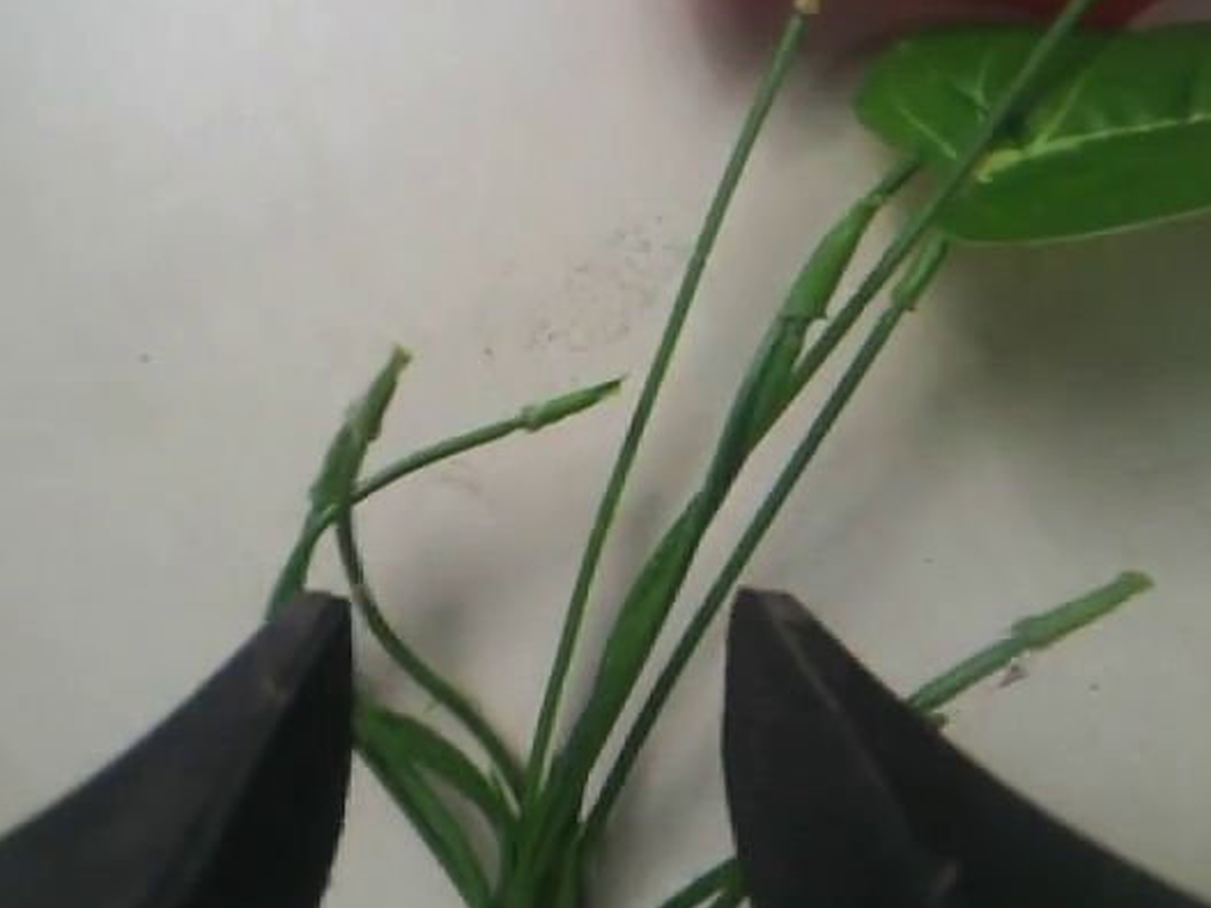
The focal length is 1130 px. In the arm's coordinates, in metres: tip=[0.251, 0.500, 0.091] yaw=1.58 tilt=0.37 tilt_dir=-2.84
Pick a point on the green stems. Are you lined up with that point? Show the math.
Green stems: at (656, 557)
Spot straight below the gripper: (592, 533)
Gap right in the picture ≈ 0.012 m
Gap up in the picture ≈ -0.004 m
Picture right, in the arm's axes = (cos(yaw), sin(yaw)) = (cos(1.58), sin(1.58)) = (-0.009, 1.000)
Picture up, in the arm's axes = (-sin(yaw), cos(yaw)) = (-1.000, -0.009)
Move = gap right × picture right + gap up × picture up = 0.012 × (-0.009, 1.000) + (-0.004) × (-1.000, -0.009) = (0.004, 0.012) m
New position = tip + move = (0.251, 0.500) + (0.004, 0.012) = (0.255, 0.512) m
Length of the move = √(0.004² + 0.012²) = 0.013 m
Lined up (within 0.02 m)? 0.013 < 0.02, so yes
